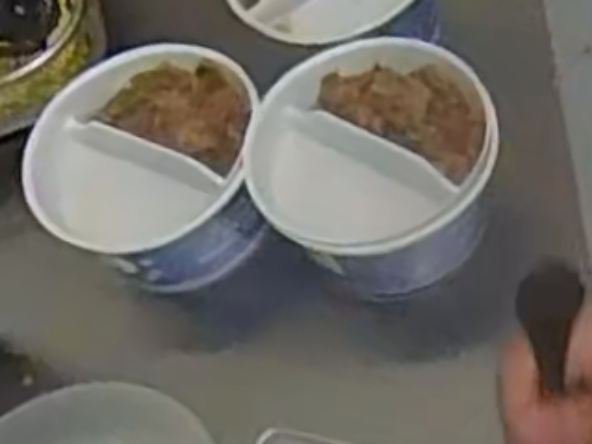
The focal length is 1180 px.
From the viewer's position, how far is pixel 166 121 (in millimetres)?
660

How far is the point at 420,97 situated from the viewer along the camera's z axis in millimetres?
612

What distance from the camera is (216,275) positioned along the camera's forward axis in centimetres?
67.9

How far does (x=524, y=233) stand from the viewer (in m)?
0.72

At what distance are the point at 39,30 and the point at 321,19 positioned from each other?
201 mm

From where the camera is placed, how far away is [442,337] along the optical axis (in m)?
0.70

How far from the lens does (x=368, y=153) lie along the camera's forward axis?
2.057 feet

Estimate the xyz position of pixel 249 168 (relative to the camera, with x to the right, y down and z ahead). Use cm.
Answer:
(-2.3, -2.8, 61.2)

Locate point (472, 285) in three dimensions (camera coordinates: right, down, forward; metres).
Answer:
(0.105, 0.038, 0.700)

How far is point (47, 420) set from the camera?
618 millimetres

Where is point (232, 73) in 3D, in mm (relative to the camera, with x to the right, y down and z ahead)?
(-34, -82, 663)

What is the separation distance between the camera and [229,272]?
0.68 metres

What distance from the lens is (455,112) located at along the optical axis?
0.61 m
